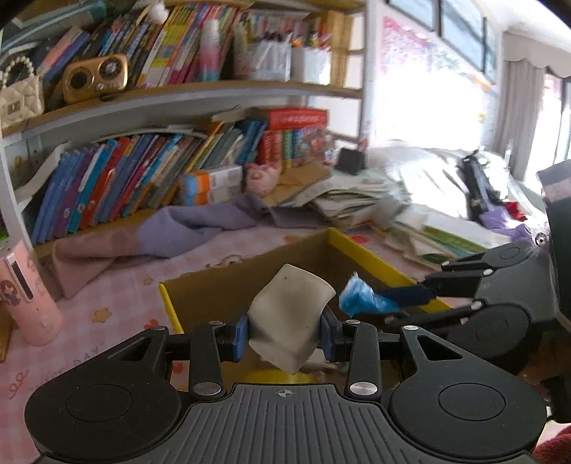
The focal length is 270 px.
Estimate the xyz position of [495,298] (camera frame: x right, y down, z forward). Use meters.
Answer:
(0.120, 0.030, 0.117)

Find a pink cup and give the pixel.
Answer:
(25,296)

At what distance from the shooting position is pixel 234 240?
560mm

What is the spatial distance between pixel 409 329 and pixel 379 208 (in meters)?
0.512

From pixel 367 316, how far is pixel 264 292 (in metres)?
0.095

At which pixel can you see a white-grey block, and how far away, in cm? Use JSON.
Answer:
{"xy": [287, 318], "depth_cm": 12.8}

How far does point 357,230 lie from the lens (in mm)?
608

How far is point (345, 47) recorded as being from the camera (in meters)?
0.627

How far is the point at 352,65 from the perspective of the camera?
2.235 ft

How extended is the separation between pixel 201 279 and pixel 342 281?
194mm

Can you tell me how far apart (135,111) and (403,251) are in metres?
0.780

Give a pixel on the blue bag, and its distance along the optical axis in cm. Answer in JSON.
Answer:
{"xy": [360, 302], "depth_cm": 19.9}

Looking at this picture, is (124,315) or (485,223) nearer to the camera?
(124,315)

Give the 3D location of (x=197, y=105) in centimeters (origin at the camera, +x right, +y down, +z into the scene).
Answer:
(-26.4, -41.8, 68.0)

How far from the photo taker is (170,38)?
16.29 inches

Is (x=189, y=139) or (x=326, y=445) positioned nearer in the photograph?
(x=326, y=445)

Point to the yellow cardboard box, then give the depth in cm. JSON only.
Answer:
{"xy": [371, 262], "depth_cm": 31.5}

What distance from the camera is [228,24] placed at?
1.504ft

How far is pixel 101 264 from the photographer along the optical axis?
0.423 m

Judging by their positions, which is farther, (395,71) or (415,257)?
(395,71)

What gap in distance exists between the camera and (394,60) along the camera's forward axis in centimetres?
103.6
